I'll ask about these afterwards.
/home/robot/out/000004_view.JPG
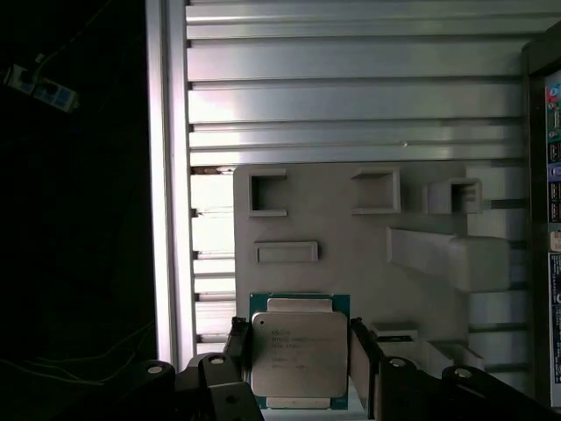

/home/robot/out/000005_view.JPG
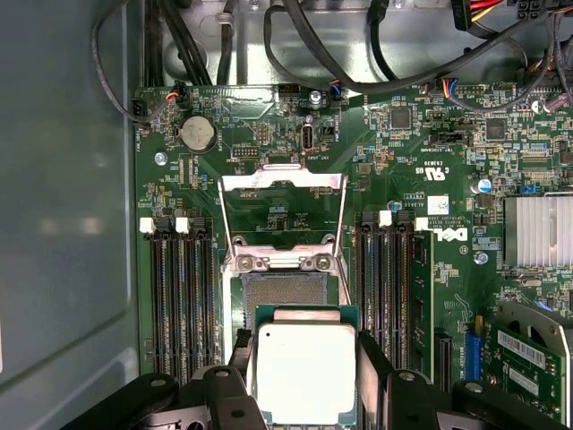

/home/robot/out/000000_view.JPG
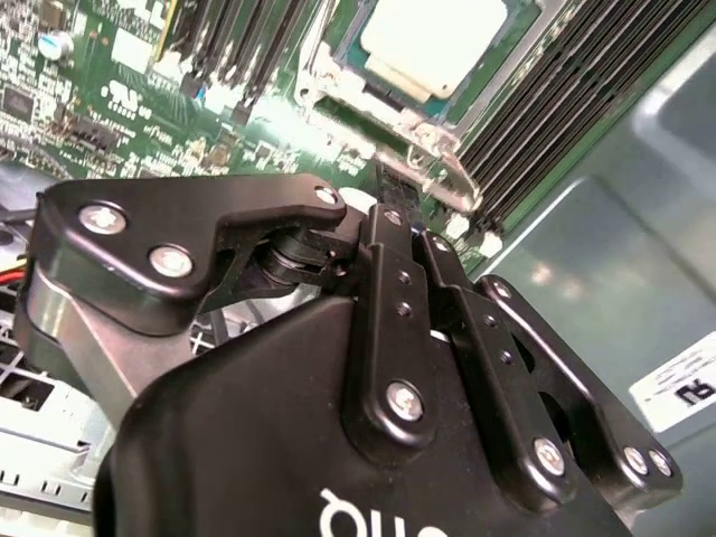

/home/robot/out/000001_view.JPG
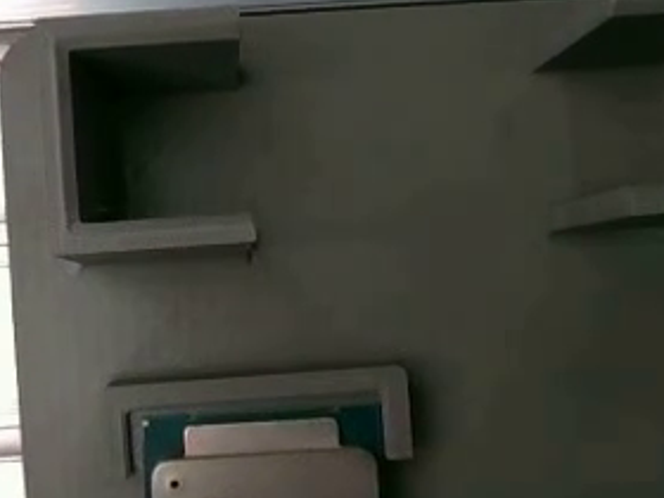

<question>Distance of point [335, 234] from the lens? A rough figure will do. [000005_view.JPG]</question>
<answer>Roughly 21 cm.</answer>
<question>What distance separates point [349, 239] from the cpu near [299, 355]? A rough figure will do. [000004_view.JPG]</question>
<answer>About 18 cm.</answer>
